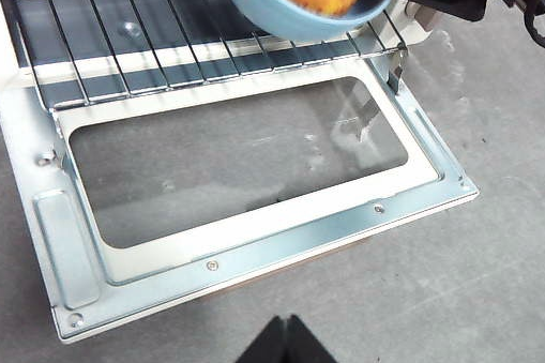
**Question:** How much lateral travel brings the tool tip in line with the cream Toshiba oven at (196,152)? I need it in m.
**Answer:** Left by 0.069 m.

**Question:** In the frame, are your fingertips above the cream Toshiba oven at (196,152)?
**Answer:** No.

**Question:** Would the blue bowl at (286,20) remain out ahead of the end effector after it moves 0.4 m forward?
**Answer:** No.

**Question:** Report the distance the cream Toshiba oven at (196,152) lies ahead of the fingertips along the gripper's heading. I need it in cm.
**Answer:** 25.7 cm.

